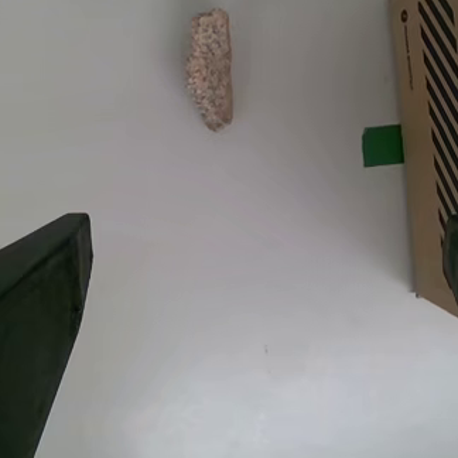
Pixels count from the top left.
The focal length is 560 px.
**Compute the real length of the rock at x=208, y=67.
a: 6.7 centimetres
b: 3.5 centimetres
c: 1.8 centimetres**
a

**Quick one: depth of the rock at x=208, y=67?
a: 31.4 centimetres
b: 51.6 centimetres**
a

